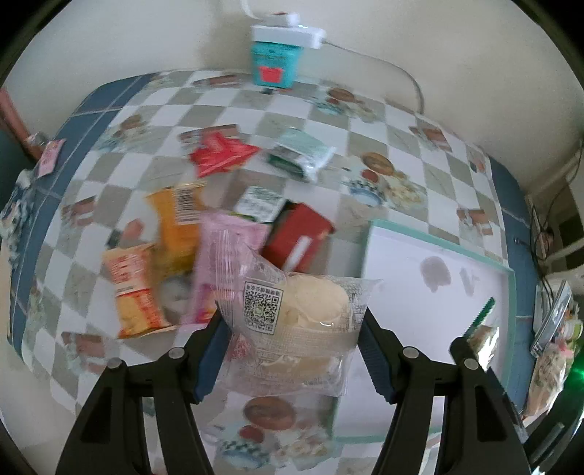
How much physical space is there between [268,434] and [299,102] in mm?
461

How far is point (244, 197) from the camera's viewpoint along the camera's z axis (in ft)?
0.73

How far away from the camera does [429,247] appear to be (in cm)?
24.2

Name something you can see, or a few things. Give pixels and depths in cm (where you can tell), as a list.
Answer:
- red box (298, 237): 21.4 cm
- checked bench (234, 109): 30.1 cm
- clear-wrapped bun (310, 314)

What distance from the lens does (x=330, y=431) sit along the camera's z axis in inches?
6.65

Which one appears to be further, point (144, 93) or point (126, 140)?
point (144, 93)

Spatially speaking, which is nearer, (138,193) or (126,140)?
(138,193)

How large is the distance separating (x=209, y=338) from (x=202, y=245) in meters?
0.10

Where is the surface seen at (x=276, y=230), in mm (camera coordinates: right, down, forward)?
(-14, -20, 215)

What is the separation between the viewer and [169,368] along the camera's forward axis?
6.3 centimetres

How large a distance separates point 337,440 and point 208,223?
0.25 metres

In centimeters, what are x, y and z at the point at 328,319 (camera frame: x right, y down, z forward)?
(1.7, 3.1, 9.8)

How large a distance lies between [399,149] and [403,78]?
177mm

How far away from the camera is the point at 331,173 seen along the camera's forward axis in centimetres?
27.3

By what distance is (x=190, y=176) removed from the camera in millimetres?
254

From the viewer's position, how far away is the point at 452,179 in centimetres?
30.4

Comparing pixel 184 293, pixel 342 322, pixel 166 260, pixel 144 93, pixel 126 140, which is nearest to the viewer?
pixel 342 322

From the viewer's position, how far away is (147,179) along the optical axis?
0.25 meters
